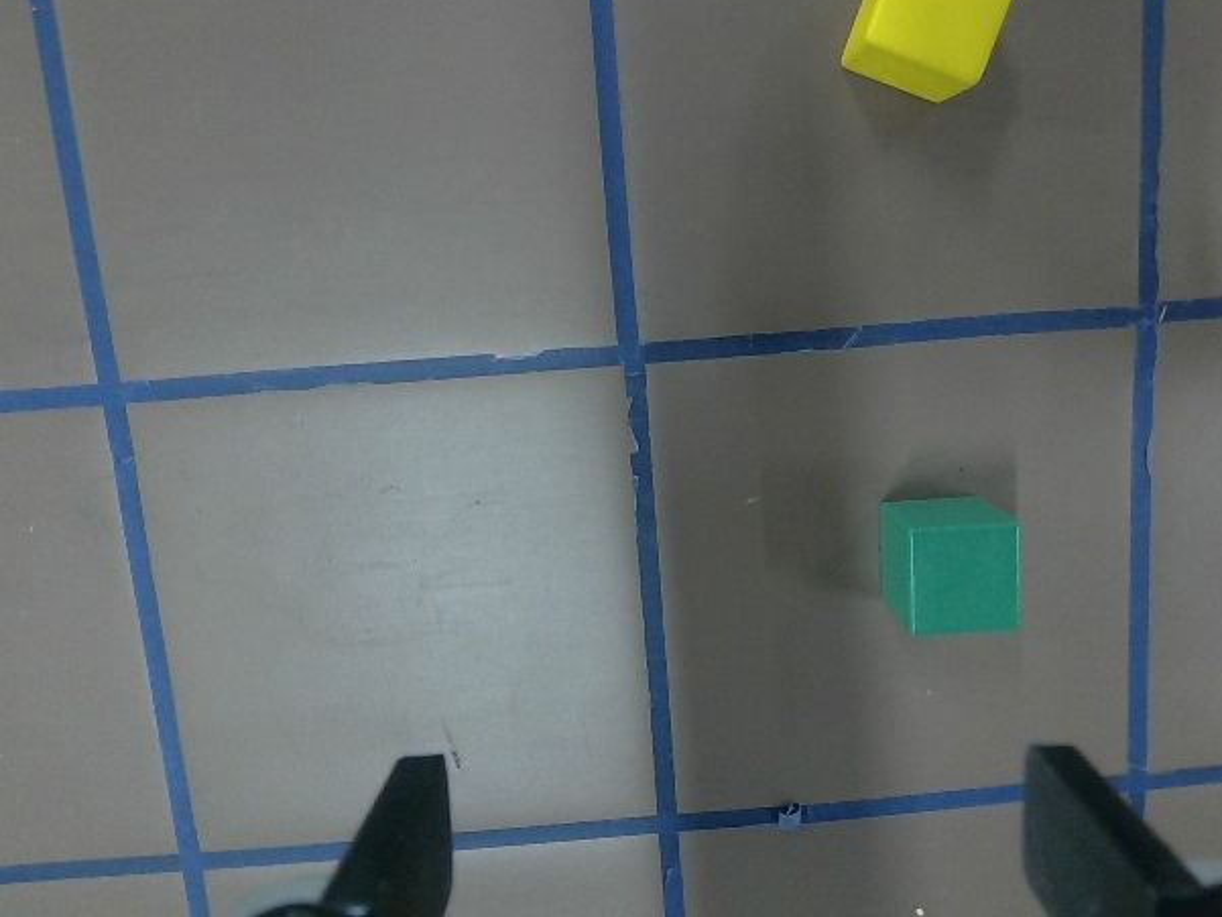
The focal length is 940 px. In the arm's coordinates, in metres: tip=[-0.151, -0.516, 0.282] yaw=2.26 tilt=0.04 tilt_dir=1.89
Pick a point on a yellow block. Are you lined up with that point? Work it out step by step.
Yellow block: pixel (938, 1)
Where the gripper would land: (665, 476)
Offset right in the image ~ 0.109 m
Offset up in the image ~ 0.197 m
Image right, in the arm's axes = (cos(yaw), sin(yaw)) = (cos(2.26), sin(2.26)) = (-0.636, 0.772)
Image up, in the arm's axes = (-sin(yaw), cos(yaw)) = (-0.772, -0.636)
Move = offset right * image right + offset up * image up = 0.109 * (-0.636, 0.772) + 0.197 * (-0.772, -0.636) = (-0.221, -0.041) m
Target = tip + move = (-0.151, -0.516) + (-0.221, -0.041) = (-0.372, -0.557) m
Length of the move = sqrt((-0.221)**2 + (-0.041)**2) = 0.225 m
Lined up (within 0.02 m)? 0.225 >= 0.02, so no
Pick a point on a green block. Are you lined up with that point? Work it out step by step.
Green block: pixel (950, 552)
Where the gripper would land: (665, 476)
Offset right in the image ~ 0.121 m
Offset up in the image ~ -0.027 m
Image right, in the arm's axes = (cos(yaw), sin(yaw)) = (cos(2.26), sin(2.26)) = (-0.636, 0.772)
Image up, in the arm's axes = (-sin(yaw), cos(yaw)) = (-0.772, -0.636)
Move = offset right * image right + offset up * image up = 0.121 * (-0.636, 0.772) + (-0.027) * (-0.772, -0.636) = (-0.056, 0.111) m
Target = tip + move = (-0.151, -0.516) + (-0.056, 0.111) = (-0.207, -0.405) m
Length of the move = sqrt((-0.056)**2 + 0.111**2) = 0.124 m
Lined up (within 0.02 m)? 0.124 >= 0.02, so no
